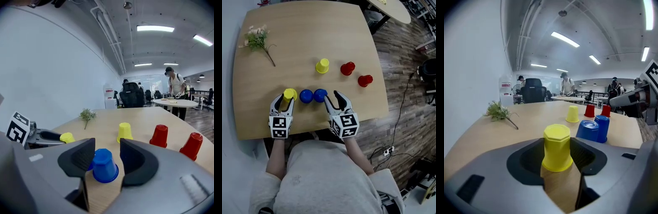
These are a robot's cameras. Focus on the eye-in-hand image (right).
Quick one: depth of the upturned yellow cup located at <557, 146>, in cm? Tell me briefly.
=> The upturned yellow cup located at <557, 146> lies at roughly 9.7cm from the camera.
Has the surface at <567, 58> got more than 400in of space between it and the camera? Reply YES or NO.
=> NO.
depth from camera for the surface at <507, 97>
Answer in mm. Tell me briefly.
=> In this image, the depth of the surface at <507, 97> is roughly 1318mm.
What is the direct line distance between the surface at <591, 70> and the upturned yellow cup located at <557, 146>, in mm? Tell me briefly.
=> The surface at <591, 70> and the upturned yellow cup located at <557, 146> are 5974mm apart.
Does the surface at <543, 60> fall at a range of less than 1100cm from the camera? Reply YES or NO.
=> YES.
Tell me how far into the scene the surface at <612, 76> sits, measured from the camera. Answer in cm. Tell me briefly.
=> From where the picture was taken, the surface at <612, 76> is about 298.0cm away.
